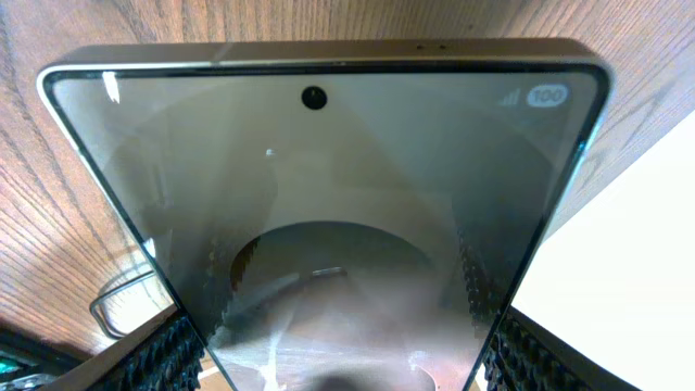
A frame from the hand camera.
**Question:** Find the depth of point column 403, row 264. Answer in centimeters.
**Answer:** Roughly 7.2 cm.

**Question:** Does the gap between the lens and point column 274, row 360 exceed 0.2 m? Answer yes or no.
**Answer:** No.

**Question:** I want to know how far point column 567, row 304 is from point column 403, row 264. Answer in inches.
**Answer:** Roughly 28.5 in.

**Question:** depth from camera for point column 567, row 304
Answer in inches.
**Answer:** Roughly 25.6 in.

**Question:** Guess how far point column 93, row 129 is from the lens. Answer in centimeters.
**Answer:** Roughly 5.4 cm.

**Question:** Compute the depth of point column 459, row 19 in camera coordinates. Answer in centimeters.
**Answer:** Roughly 20.4 cm.

